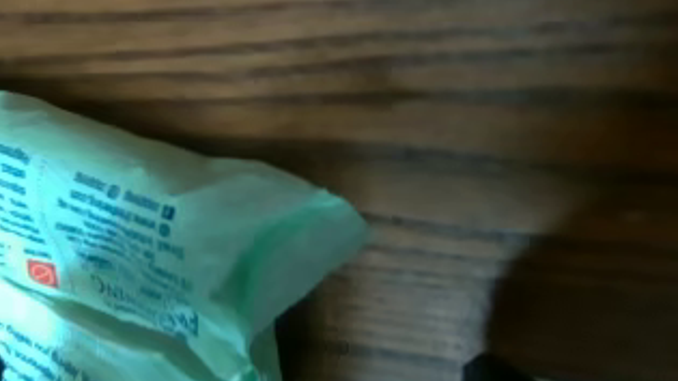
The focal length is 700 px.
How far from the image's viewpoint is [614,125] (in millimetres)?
89

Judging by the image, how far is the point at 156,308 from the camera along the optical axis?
9.5 centimetres

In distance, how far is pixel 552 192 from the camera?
0.311 feet

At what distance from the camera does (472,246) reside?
10.2cm

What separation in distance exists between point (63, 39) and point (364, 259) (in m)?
0.063

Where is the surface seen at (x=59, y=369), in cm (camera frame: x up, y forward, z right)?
(-2.8, 10.7, -4.4)

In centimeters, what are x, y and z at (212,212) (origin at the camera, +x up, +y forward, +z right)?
(-0.3, 8.7, -1.6)

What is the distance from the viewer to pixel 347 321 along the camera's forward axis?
11.6 cm

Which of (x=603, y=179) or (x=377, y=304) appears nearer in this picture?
(x=603, y=179)

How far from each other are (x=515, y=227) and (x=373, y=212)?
0.066 feet

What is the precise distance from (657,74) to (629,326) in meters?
0.034

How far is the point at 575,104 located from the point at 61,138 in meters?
0.069

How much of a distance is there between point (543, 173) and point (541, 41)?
17 millimetres

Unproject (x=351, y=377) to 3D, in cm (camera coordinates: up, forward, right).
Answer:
(-3.1, 12.0, 0.2)

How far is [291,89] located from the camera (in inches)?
4.04

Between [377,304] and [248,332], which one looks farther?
[377,304]

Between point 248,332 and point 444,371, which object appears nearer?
point 248,332

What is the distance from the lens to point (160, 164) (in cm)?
9.2

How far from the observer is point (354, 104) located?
10.0 cm

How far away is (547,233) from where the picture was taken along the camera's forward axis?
0.097 metres
